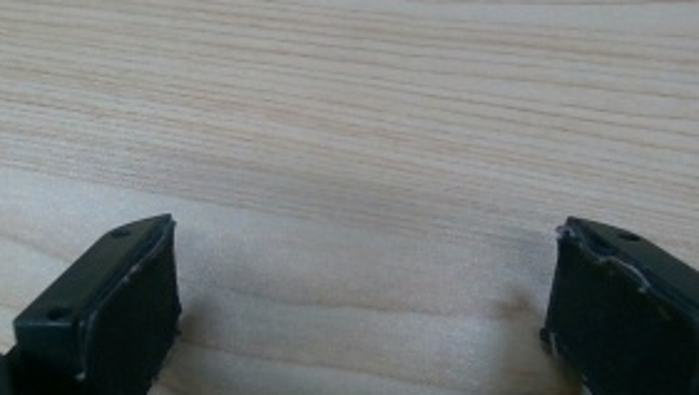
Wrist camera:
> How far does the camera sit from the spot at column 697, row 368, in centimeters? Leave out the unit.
6.4
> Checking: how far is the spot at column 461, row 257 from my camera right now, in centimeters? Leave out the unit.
11.6
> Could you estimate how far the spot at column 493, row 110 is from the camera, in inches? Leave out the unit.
5.4
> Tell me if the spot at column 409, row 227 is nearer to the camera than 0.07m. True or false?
False
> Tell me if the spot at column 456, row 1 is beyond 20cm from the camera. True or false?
False
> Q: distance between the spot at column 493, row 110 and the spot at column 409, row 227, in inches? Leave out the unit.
1.6
